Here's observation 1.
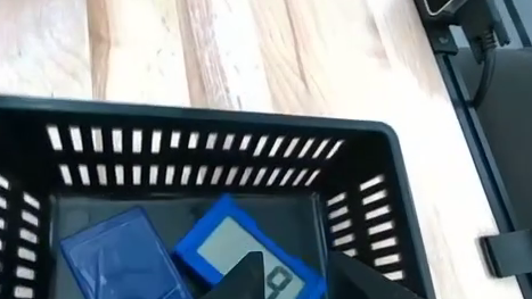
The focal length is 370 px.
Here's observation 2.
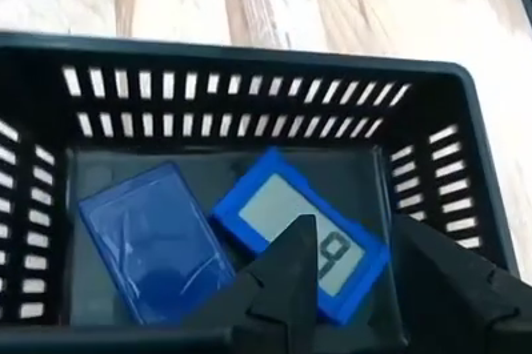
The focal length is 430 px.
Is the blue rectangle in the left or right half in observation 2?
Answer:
Left.
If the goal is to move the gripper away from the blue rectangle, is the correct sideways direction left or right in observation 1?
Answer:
Right.
